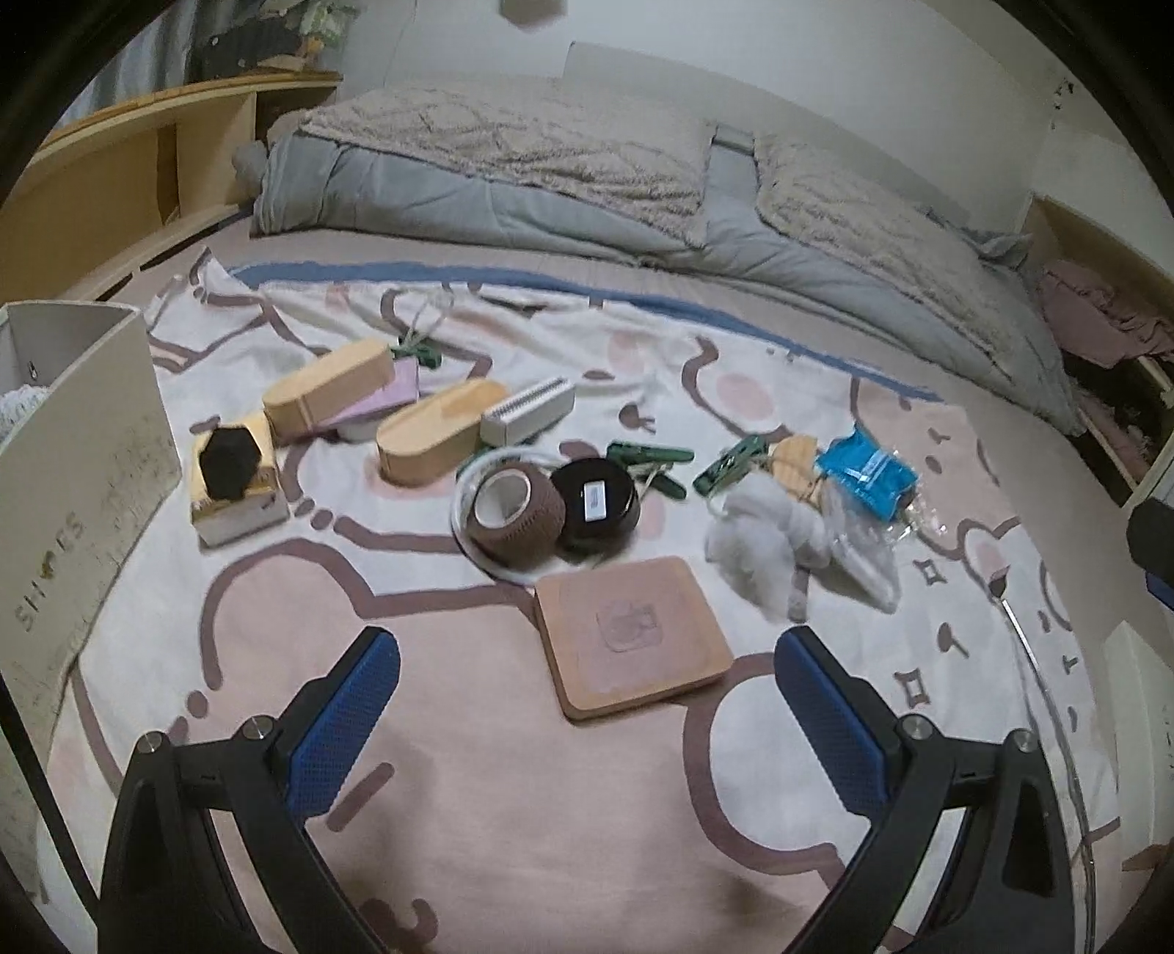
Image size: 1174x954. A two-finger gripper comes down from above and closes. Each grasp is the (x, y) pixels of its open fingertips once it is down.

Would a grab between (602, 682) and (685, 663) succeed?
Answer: No

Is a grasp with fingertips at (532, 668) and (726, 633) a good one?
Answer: Yes

